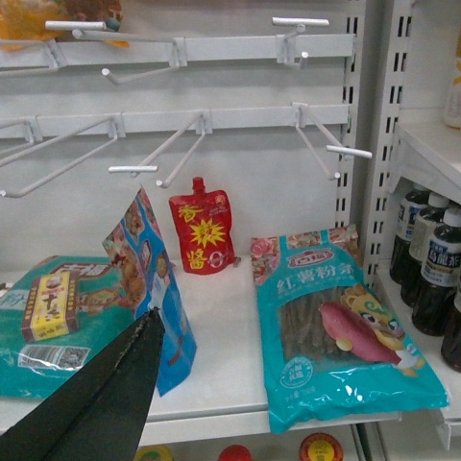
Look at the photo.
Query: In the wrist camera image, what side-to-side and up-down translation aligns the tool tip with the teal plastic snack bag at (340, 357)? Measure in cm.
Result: right 6.2 centimeters, down 28.6 centimeters
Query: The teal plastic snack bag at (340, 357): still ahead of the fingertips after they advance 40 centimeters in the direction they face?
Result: no
